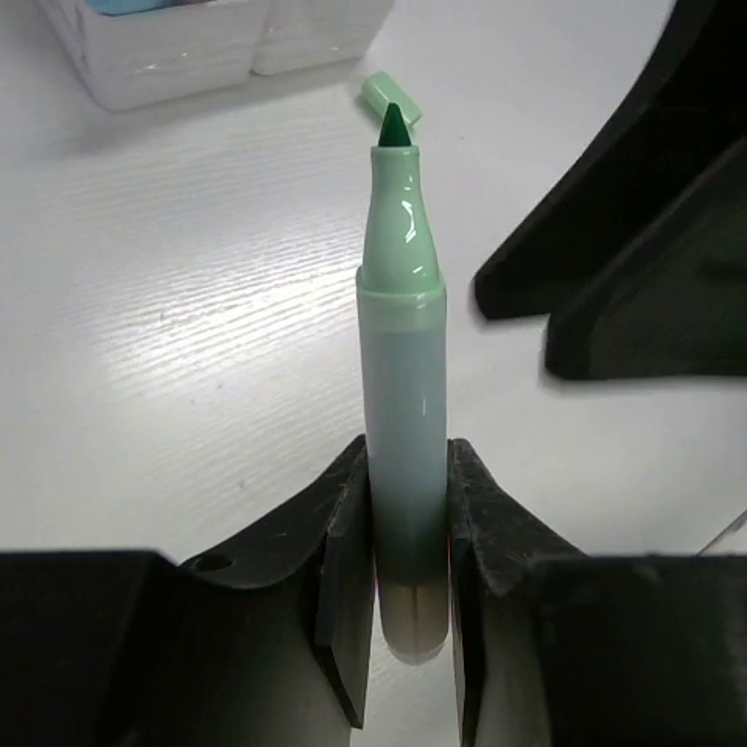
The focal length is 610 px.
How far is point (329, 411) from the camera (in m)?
0.345
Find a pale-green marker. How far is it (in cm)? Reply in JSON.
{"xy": [402, 358], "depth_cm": 9.7}
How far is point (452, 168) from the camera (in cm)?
42.8
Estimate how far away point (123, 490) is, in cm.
28.9
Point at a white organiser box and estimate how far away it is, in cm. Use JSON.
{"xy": [184, 78], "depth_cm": 33.4}
